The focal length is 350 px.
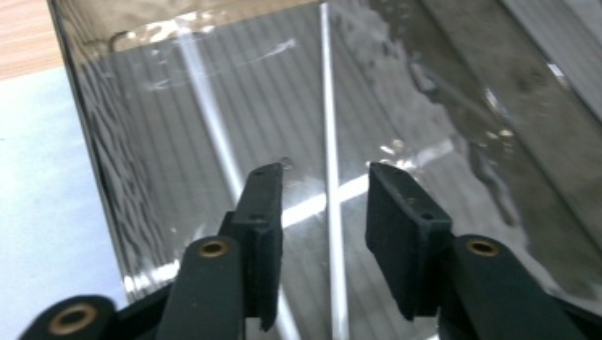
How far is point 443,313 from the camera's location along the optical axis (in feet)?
0.243

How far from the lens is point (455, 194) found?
20.5cm

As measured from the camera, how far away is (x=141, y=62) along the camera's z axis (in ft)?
0.720

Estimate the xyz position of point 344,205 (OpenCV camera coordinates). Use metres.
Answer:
(0.025, 0.020, 0.198)

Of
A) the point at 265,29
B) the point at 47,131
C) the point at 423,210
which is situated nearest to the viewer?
the point at 423,210

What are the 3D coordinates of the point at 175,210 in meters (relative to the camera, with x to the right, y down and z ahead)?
(-0.068, 0.022, 0.187)

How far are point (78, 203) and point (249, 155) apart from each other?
0.312 feet

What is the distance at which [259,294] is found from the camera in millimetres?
77

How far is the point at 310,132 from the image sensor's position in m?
0.212

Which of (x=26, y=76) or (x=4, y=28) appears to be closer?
(x=26, y=76)

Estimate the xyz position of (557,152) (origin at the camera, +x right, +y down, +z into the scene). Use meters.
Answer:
(0.162, -0.011, 0.221)

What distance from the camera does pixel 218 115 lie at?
0.692 ft

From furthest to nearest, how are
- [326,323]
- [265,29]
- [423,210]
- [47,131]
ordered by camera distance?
[265,29] > [47,131] > [326,323] > [423,210]

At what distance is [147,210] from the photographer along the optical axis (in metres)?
0.165

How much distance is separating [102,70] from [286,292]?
5.89 inches

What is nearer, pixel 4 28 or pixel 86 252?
pixel 86 252

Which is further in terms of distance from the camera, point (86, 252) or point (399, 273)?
point (86, 252)

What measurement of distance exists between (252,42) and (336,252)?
0.480 ft

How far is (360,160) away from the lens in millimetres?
209

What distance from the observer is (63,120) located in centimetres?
20.2

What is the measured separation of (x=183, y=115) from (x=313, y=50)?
0.315 ft

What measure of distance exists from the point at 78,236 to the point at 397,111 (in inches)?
7.66

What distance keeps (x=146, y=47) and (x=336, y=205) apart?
0.158 m
